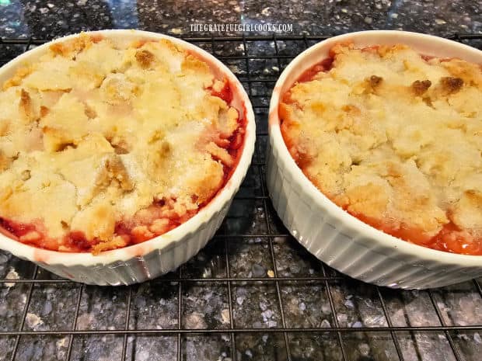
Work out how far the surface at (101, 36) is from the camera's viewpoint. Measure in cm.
34.3cm

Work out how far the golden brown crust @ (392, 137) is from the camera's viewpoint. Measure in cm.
31.6cm

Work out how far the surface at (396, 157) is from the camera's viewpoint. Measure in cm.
31.2cm

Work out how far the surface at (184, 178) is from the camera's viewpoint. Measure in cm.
29.0cm

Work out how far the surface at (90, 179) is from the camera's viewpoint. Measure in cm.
28.6cm

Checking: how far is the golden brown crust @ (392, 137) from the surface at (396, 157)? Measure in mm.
11mm

